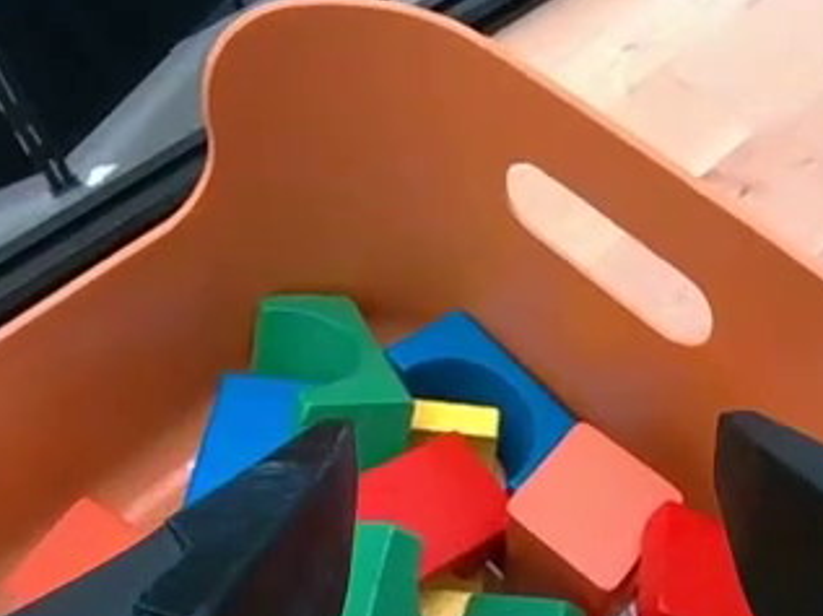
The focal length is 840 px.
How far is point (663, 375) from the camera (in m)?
0.197
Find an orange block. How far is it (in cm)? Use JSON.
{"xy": [585, 505], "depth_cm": 18.7}
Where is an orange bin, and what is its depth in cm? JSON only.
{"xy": [382, 118], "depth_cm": 21.1}
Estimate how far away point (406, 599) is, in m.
0.168
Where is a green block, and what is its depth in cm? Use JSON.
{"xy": [315, 339], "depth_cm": 23.8}
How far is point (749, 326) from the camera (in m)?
0.170
